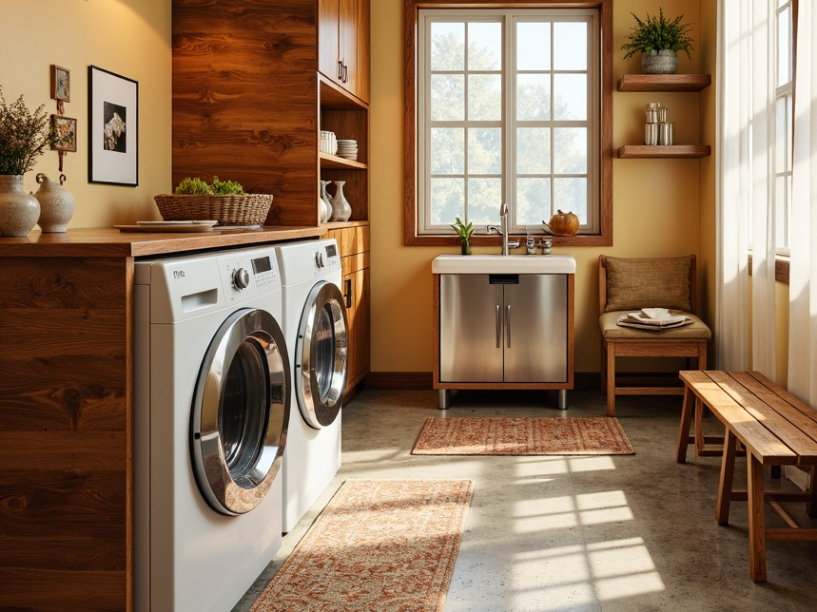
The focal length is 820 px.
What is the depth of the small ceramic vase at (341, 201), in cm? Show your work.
Endpoints: (343, 180), (341, 221)
Real size ≈ 22.5 cm
Apparent size = √((343 − 341)² + (221 − 180)²) = 41 px
Distance from the camera = focal length × real size ÷ apparent size = 820 × 22.5 ÷ 41 = 450.0 cm
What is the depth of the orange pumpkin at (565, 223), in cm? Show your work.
Endpoints: (546, 223), (579, 223)
Real size ≈ 19.7 cm
Apparent size = 579 − 546 = 33 px
Distance from the camera = focal length × real size ÷ apparent size = 820 × 19.7 ÷ 33 = 489.5 cm
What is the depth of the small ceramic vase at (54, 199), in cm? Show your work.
Endpoints: (43, 173), (51, 232)
Real size ≈ 15.6 cm
Apparent size = √((51 − 43)² + (232 − 173)²) = 60 px
Distance from the camera = focal length × real size ÷ apparent size = 820 × 15.6 ÷ 60 = 213.2 cm
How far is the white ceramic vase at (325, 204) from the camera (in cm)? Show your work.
Endpoints: (325, 180), (325, 223)
Real size ≈ 21.9 cm
Apparent size = 223 − 180 = 43 px
Distance from the camera = focal length × real size ÷ apparent size = 820 × 21.9 ÷ 43 = 417.6 cm
